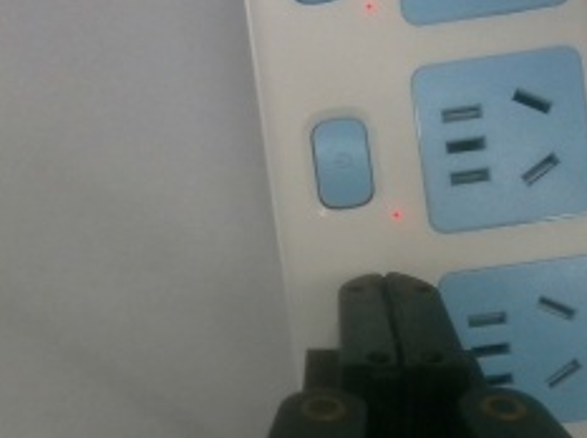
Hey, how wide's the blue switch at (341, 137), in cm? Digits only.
1.1

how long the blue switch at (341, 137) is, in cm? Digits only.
1.8

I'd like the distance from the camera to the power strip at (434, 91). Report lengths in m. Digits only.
0.111

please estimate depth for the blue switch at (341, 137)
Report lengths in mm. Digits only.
112

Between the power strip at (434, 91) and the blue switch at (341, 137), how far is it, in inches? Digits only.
0.8

